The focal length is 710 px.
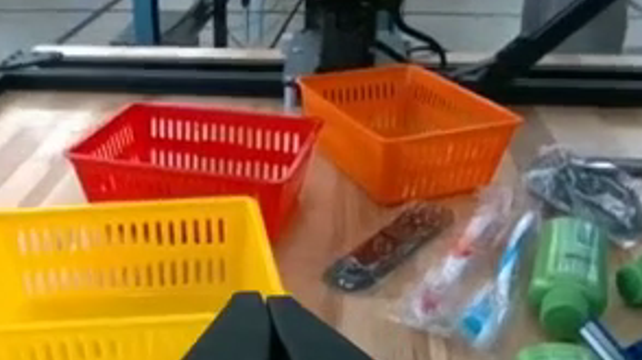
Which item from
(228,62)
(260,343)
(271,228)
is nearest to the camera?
(260,343)

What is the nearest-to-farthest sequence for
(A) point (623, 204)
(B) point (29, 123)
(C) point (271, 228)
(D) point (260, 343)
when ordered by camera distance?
(D) point (260, 343)
(C) point (271, 228)
(A) point (623, 204)
(B) point (29, 123)

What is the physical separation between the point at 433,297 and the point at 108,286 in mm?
188

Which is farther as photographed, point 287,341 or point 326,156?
point 326,156

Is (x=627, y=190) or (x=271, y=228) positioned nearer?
(x=271, y=228)

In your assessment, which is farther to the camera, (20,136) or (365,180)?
(20,136)

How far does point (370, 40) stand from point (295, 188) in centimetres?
25.6

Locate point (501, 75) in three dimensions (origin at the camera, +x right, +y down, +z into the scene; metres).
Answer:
(0.178, -0.106, 0.765)

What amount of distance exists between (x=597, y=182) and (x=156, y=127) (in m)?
0.33

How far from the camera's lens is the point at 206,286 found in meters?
0.42

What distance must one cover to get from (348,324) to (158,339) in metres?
0.13

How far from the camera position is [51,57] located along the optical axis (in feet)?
2.62

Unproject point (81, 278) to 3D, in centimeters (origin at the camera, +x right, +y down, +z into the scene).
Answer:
(-14.2, 5.8, 40.0)

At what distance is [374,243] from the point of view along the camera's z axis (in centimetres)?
48.6

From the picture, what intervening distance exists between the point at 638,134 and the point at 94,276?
0.52 meters

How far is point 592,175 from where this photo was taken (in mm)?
564

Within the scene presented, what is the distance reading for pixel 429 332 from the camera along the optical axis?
0.40 meters

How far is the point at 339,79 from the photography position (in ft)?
2.08

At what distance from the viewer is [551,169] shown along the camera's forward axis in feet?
1.84

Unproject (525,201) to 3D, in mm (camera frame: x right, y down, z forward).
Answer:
(145, 17, 547)

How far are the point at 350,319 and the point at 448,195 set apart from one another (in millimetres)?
182

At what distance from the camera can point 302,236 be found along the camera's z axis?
494 millimetres

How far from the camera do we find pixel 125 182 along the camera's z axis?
0.46 meters
